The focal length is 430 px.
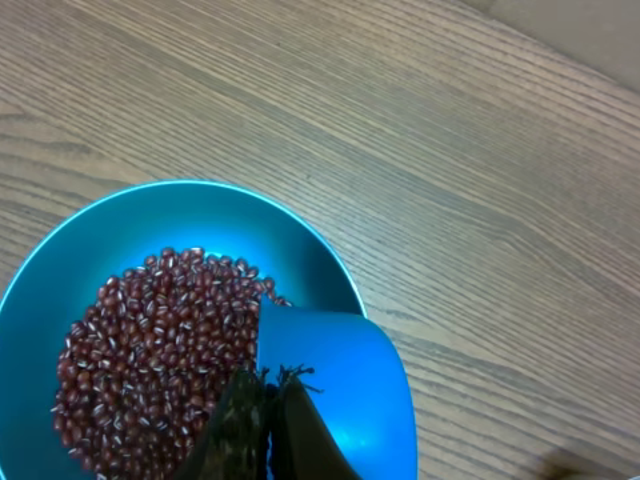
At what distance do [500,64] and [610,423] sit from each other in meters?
0.277

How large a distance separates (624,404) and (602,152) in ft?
0.617

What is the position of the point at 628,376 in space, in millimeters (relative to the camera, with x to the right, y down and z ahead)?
(218, 97, 329)

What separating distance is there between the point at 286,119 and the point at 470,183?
0.477 feet

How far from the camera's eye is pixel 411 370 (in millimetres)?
300

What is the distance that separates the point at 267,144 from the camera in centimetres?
31.2

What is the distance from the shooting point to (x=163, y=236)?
23.2 cm

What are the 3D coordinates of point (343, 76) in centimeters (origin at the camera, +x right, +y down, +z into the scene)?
(1.7, -12.5, 33.3)

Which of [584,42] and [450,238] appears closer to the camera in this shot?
[450,238]

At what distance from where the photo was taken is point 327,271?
0.684 feet

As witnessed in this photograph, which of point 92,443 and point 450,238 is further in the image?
point 450,238

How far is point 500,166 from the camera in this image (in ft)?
1.125

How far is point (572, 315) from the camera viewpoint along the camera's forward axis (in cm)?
33.0

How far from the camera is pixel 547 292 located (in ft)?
1.083

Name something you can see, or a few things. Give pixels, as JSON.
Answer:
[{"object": "small blue scoop", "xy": [340, 388]}]

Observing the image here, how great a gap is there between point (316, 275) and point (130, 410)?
0.387ft

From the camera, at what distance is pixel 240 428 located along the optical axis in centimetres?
6.6

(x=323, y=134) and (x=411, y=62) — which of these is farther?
(x=411, y=62)
